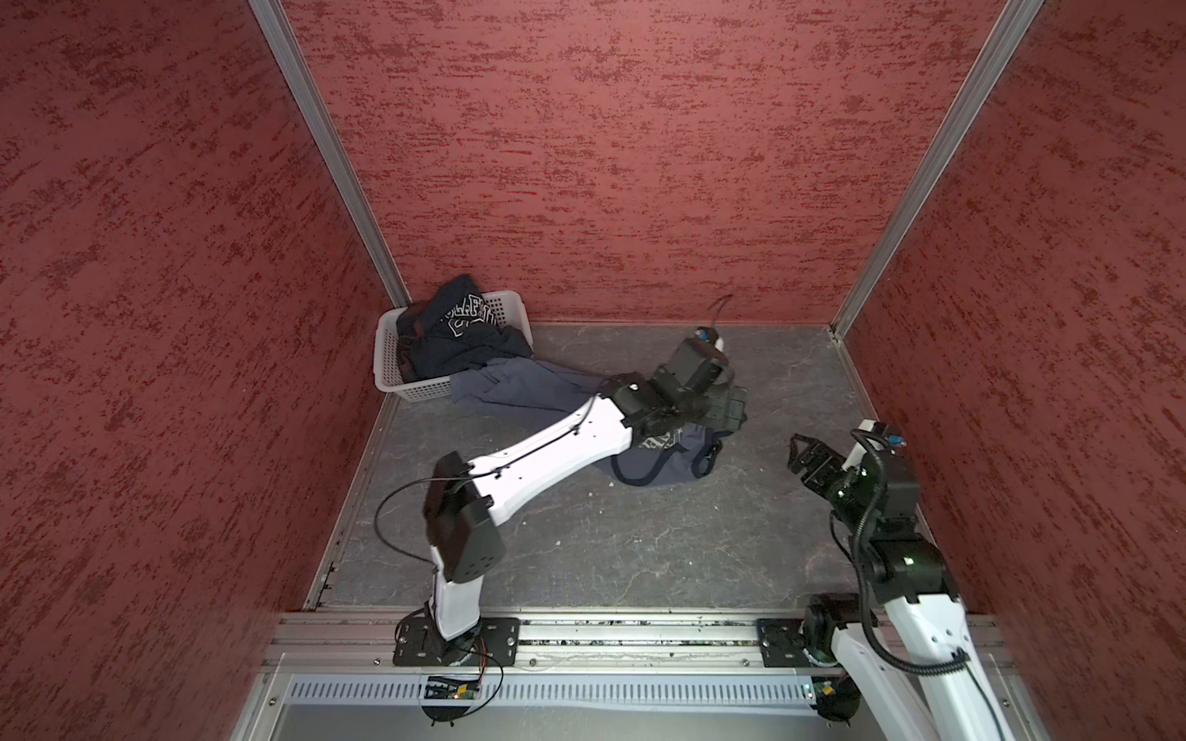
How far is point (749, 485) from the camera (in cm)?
94.5
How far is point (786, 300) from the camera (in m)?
1.214
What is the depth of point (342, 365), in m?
0.944
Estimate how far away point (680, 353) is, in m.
0.564
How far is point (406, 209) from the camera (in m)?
1.008
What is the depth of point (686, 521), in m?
0.892
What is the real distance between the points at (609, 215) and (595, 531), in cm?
67.8
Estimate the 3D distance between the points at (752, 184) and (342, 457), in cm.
105.1
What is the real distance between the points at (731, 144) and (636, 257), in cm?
32.2
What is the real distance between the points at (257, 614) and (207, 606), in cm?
11.2
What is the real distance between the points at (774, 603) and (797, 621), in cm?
4.4
